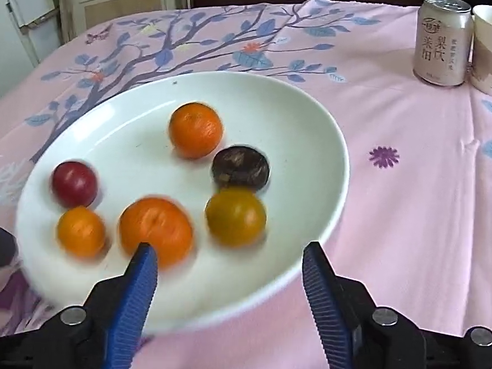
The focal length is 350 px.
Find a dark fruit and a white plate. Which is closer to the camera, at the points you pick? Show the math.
Dark fruit: pixel (243, 166), depth ≈ 23.8 cm
White plate: pixel (121, 138), depth ≈ 31.9 cm
Depths: 23.8 < 31.9
Answer: dark fruit
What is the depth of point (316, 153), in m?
0.242
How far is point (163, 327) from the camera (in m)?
0.155
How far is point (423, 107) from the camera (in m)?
0.298
